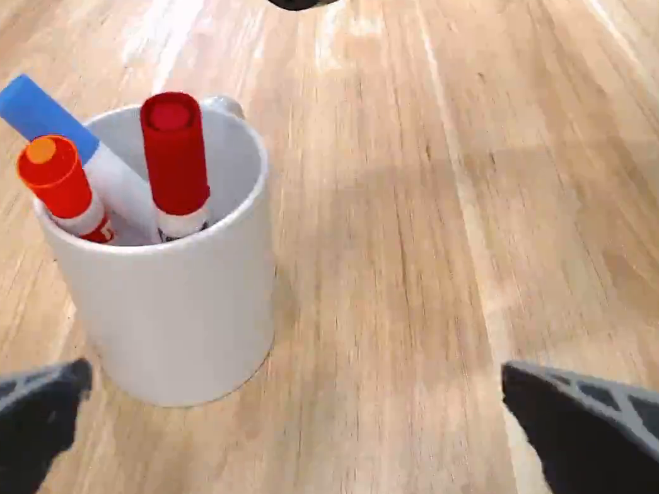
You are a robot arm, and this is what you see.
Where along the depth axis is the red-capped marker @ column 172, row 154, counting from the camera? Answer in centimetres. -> 16.8 cm
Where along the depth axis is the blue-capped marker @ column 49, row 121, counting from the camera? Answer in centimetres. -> 18.5 cm
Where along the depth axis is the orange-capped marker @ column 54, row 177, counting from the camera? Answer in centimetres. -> 17.1 cm
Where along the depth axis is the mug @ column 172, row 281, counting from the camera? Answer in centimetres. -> 19.7 cm
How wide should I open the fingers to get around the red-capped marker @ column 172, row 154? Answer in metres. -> 0.017 m
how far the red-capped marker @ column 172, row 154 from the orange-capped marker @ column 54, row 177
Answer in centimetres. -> 3.5 cm
